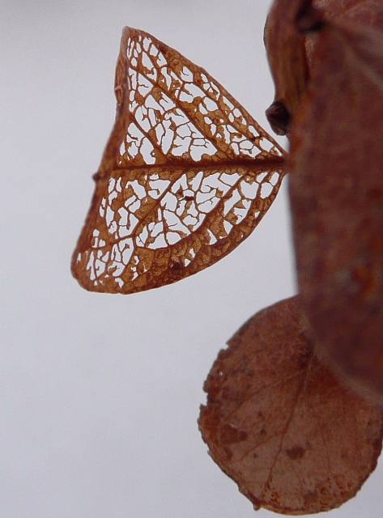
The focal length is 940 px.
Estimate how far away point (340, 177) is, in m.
0.06
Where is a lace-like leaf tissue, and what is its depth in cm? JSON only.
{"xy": [172, 176], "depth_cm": 8.5}
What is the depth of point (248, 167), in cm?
8.7
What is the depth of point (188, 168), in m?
0.09
